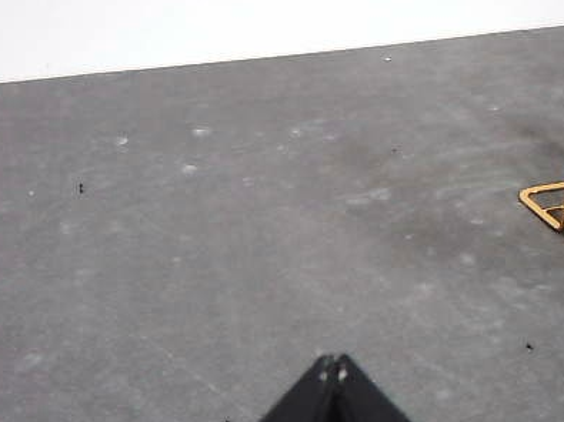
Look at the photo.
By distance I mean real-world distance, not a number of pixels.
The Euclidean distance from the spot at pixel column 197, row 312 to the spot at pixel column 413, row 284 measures 11.6 cm.
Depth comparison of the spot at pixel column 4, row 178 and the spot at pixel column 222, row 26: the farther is the spot at pixel column 222, row 26.
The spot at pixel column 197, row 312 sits 33.6 cm from the camera.
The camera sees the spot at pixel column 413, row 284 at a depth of 34.5 cm.
